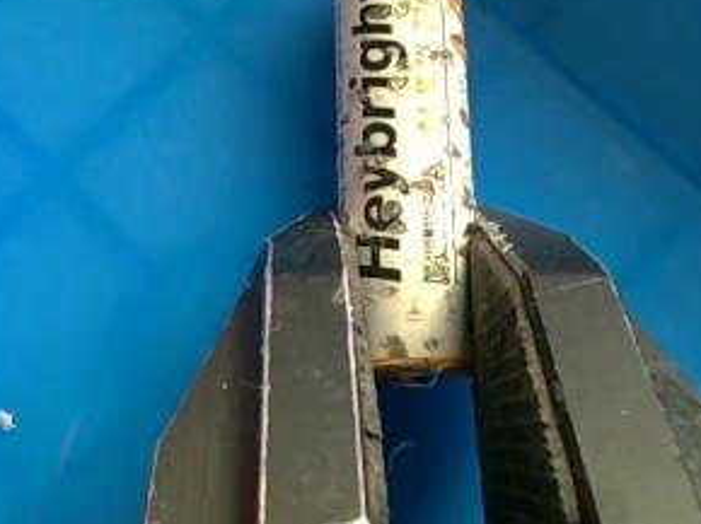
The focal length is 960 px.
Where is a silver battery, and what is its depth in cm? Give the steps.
Location: (404, 134)
Edge pixels: (340, 150), (470, 146)
Apparent span = sqrt((470 - 340)^2 + (150 - 146)^2) = 130 px
True span: about 1.3 cm
Depth = focal length * true span / apparent span = 960 * 1.3 / 130 = 9.6 cm
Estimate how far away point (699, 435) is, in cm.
6.4
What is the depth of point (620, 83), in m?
0.119
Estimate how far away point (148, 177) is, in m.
0.120
